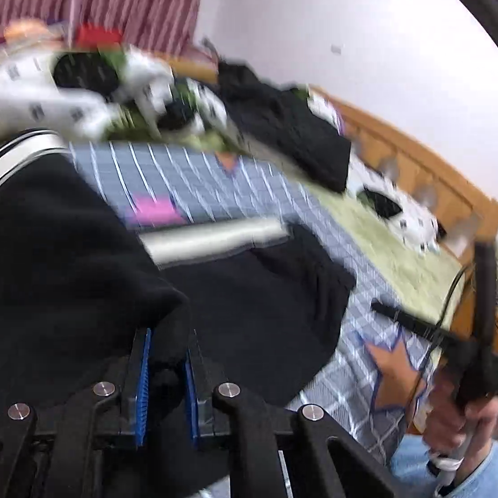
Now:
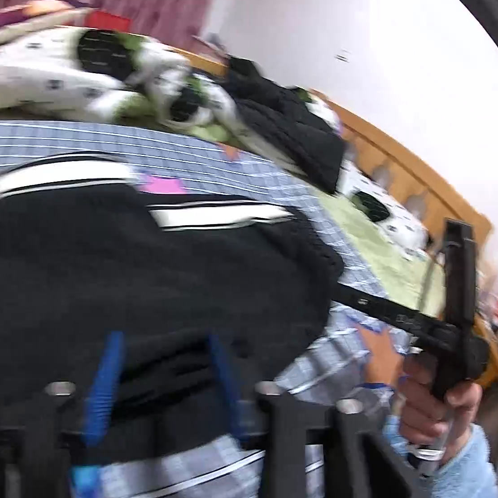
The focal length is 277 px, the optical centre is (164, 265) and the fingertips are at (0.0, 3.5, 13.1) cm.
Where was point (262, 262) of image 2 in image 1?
[261, 291]
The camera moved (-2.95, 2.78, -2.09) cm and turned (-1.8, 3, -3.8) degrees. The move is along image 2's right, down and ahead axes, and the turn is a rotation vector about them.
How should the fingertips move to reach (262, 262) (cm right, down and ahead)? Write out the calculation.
In image 1: (261, 291)
Lens distortion: too large to triangulate
Depth by eye: about 33.8 cm
Right of the camera: about 12.6 cm
Down from the camera: about -0.5 cm
Offset = (right, down, depth) - fingertips = (12.6, -0.5, 33.8) - (0.0, 3.5, 13.1) = (12.6, -4.0, 20.7) cm
Would closing now pinch that exact spot? no
